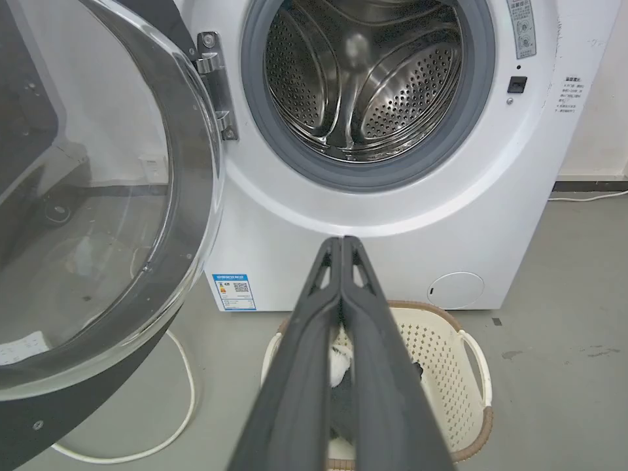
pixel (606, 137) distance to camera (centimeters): 90.0
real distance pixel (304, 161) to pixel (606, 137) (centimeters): 105.6
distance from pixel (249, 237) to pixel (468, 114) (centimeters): 40.3
